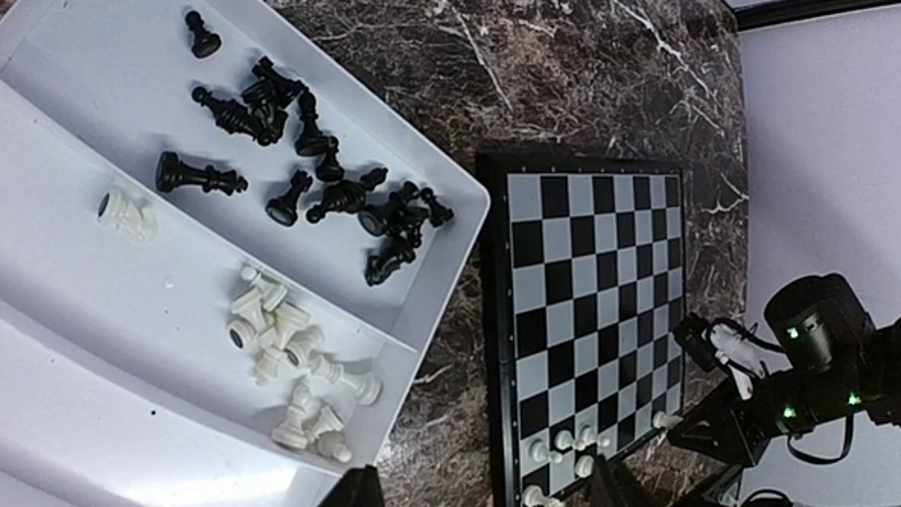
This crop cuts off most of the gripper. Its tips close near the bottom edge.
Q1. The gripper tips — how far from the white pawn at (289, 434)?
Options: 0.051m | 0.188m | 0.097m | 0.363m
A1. 0.188m

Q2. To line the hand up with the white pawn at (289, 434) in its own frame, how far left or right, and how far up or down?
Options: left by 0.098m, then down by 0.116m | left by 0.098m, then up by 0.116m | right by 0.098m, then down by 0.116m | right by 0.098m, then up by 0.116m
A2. left by 0.098m, then down by 0.116m

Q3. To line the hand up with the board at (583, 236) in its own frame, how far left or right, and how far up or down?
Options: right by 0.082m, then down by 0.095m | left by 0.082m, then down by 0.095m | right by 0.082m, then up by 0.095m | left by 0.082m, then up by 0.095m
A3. right by 0.082m, then down by 0.095m

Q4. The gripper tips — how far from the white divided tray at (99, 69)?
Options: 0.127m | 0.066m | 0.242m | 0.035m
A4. 0.242m

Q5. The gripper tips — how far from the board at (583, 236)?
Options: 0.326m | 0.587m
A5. 0.326m

